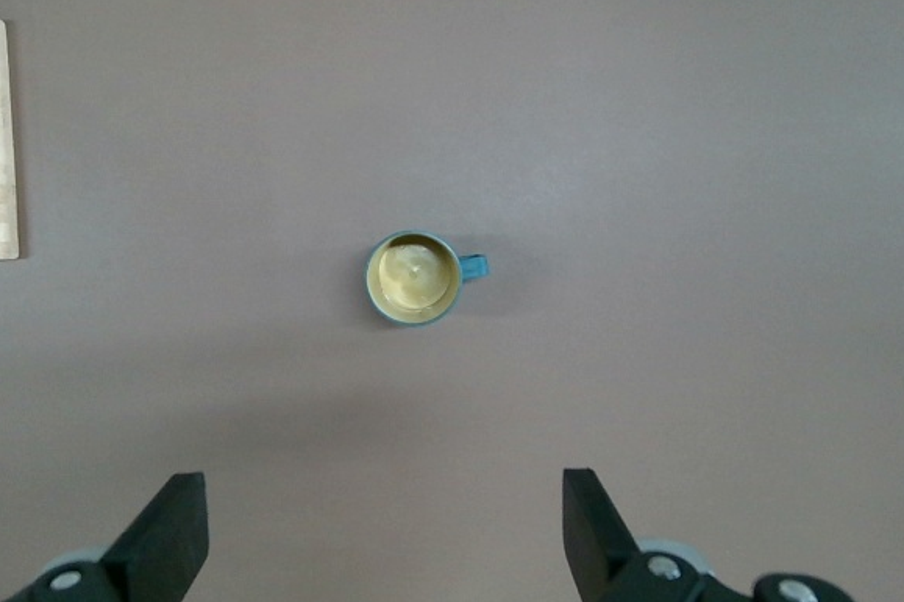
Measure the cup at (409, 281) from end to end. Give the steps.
Real size ≈ 9.0 cm
Endpoints: (378, 312), (447, 244)
Apparent size = √((447 - 378)² + (312 - 244)²) = 97 px
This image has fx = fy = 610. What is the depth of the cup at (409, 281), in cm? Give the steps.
Depth = focal length · real size / apparent size = 610 · 9.0 / 97 = 56.6 cm
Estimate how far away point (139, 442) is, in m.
0.611
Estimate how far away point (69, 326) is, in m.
0.608
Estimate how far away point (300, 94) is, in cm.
60.2
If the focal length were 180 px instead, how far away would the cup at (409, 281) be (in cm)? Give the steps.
Depth = focal length · real size / apparent size = 180 · 9.0 / 97 = 16.7 cm
